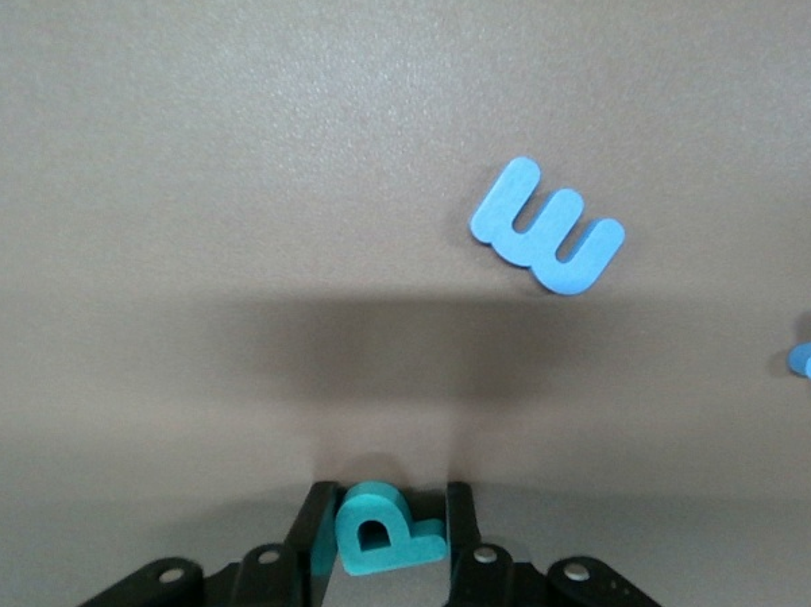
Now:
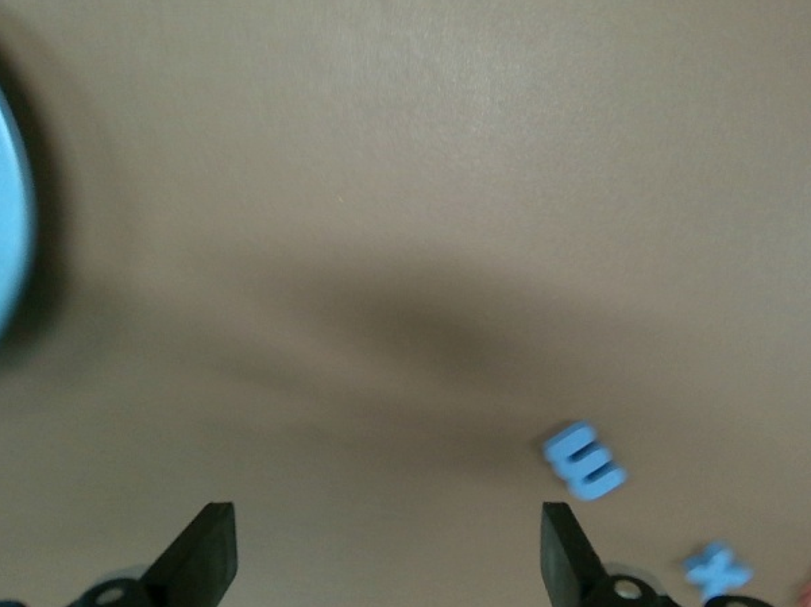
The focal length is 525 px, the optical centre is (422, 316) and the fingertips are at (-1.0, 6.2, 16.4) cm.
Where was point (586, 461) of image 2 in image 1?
[544, 222]
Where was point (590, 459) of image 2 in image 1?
[548, 217]
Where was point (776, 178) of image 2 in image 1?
out of view
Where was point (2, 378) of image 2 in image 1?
out of view
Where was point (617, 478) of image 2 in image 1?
[609, 238]
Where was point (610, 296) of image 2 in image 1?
out of view
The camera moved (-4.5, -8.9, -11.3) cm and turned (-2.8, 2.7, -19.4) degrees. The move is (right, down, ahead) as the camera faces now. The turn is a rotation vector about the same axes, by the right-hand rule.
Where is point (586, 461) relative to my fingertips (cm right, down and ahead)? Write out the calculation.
Match in image 1: (544, 222)
Lens distortion: small
With the camera's turn undone = (544, 222) rotated by (2.8, -2.7, 19.4) degrees = (548, 239)
Parallax in y = 239 - 461 = -222 px
Pixels from centre = 239 - 316 = -77 px
Depth = (focal length · move down - pixels from centre · move ahead) / parallax = (525 · (-8.9) - (-77) · (-11.3)) / (-222) = (-4672.5 - 870.1) / (-222) = -5542.6 / (-222) = 25.0 cm
Right of the camera = (x - centre x) · depth / focal length = (586 - 422) · 25.0 / 525 = 7.8 cm
Down from the camera = (y - centre y) · depth / focal length = (461 - 316) · 25.0 / 525 = 6.9 cm
From the fingertips = (right, down, depth) - fingertips = (7.8, 6.9, 25.0) - (-1.0, 6.2, 16.4) = (8.8, 0.7, 8.6) cm
Between the fingers? no
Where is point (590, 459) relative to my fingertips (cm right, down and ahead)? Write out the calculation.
Match in image 1: (548, 217)
Lens distortion: small
With the camera's turn undone = (548, 217) rotated by (2.8, -2.7, 19.4) degrees = (553, 235)
Parallax in y = 235 - 459 = -224 px
Pixels from centre = 235 - 316 = -81 px
Depth = (focal length · move down - pixels from centre · move ahead) / parallax = (525 · (-8.9) - (-81) · (-11.3)) / (-224) = (-4672.5 - 915.3) / (-224) = -5587.8 / (-224) = 24.9 cm
Right of the camera = (x - centre x) · depth / focal length = (590 - 422) · 24.9 / 525 = 8.0 cm
Down from the camera = (y - centre y) · depth / focal length = (459 - 316) · 24.9 / 525 = 6.8 cm
From the fingertips = (right, down, depth) - fingertips = (8.0, 6.8, 24.9) - (-1.0, 6.2, 16.4) = (9.0, 0.6, 8.5) cm
Between the fingers? no
